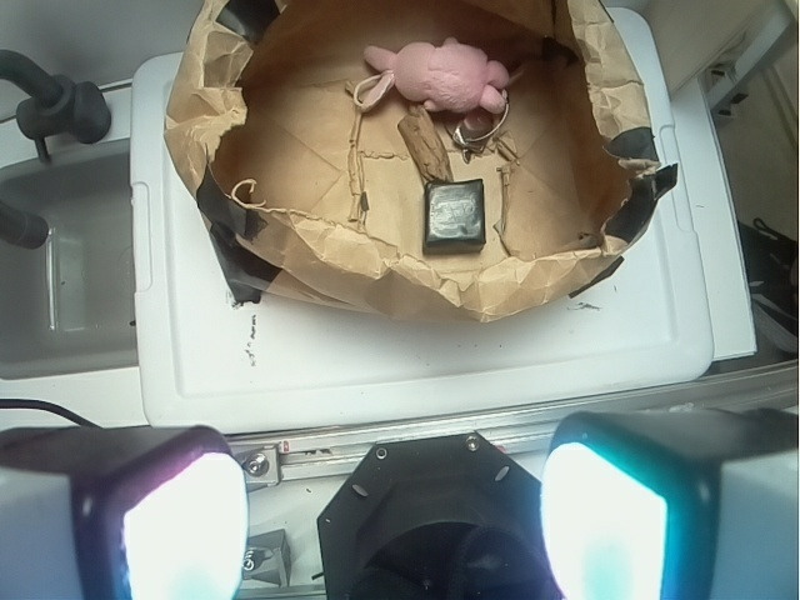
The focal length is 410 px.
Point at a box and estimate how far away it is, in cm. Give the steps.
Pixel: (454, 215)
Opposite edges: (452, 182), (455, 252)
Apparent span = √((455 - 452)² + (252 - 182)²) = 70 px
Actual span ≈ 4.7 cm
Depth = focal length · actual span / apparent span = 410 · 4.7 / 70 = 27.5 cm
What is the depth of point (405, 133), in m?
0.294
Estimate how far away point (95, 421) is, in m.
0.294
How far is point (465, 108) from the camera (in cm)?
27.4
